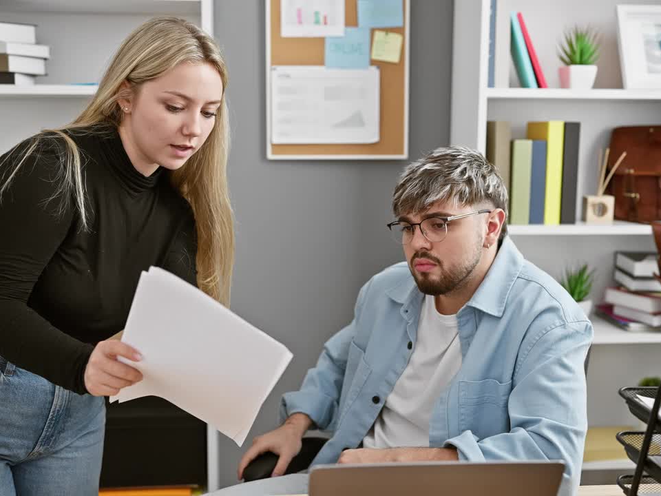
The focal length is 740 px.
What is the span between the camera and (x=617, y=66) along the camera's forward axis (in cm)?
260

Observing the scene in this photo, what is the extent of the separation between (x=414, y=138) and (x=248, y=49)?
0.65 meters

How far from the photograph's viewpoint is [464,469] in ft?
2.52

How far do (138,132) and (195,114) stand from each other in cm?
11

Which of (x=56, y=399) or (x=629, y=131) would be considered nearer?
(x=56, y=399)

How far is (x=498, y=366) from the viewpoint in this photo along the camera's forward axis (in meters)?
1.44

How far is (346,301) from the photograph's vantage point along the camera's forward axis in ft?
8.67

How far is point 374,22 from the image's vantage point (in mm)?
2499

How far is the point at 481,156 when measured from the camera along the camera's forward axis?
5.14 feet

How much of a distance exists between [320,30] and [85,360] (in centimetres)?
171

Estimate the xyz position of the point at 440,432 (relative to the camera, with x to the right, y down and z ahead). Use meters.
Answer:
(0.21, 0.36, 1.44)

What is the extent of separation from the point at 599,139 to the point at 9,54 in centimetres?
199

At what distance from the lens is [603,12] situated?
258cm

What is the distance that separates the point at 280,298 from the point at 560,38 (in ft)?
4.40

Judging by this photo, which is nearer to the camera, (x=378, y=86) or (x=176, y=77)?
(x=176, y=77)

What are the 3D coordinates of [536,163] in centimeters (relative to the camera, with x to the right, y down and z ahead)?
(66, -27, 236)

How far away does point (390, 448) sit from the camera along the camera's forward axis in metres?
1.45

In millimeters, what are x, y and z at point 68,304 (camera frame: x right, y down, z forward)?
(-440, 96, 1230)

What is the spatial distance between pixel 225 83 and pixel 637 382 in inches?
83.6

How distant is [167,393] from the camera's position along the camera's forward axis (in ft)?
3.52

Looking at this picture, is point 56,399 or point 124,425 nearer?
point 56,399

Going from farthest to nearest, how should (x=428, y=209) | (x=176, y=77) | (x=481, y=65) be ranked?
(x=481, y=65)
(x=428, y=209)
(x=176, y=77)

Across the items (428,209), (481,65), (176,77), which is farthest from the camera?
(481,65)
